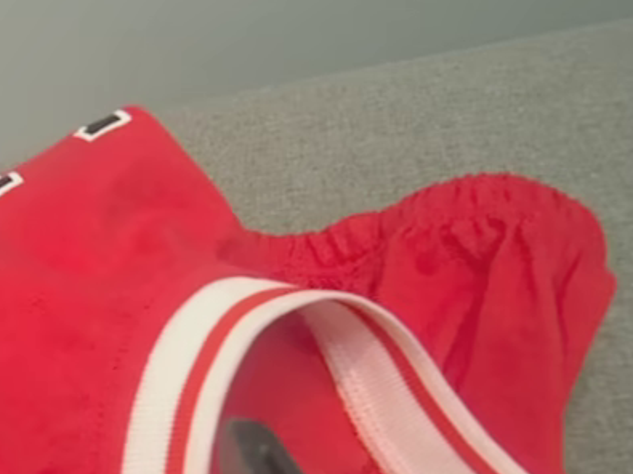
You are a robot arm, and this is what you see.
Prompt: How far is pixel (162, 309) from me, looking through this camera? In cm, please.
Response: 15.2

Prompt: How far is pixel (199, 56) from me, looking through this camera? In cm, please.
Response: 63.5

Prompt: How far is pixel (202, 226) from me, looking through this camera? In cm, please.
Response: 18.2

Prompt: How far is pixel (619, 218) from me, looking through this camera? In cm, please.
Response: 29.1

Prompt: How far is pixel (489, 285) from me, looking through this camera? In cm, please.
Response: 20.4

